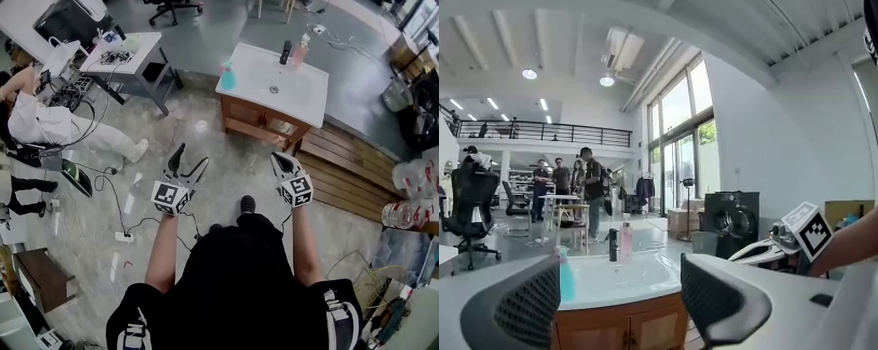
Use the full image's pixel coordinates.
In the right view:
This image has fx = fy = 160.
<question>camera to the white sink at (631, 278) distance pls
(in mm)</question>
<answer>Around 671 millimeters</answer>
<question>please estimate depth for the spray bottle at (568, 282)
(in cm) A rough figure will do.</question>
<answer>Around 45 centimeters</answer>
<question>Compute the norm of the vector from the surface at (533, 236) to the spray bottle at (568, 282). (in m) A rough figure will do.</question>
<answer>Around 2.74 meters</answer>
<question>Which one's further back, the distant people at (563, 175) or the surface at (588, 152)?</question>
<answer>The distant people at (563, 175)</answer>
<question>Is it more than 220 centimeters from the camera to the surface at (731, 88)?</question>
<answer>Yes</answer>
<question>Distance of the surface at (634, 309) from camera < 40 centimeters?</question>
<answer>No</answer>
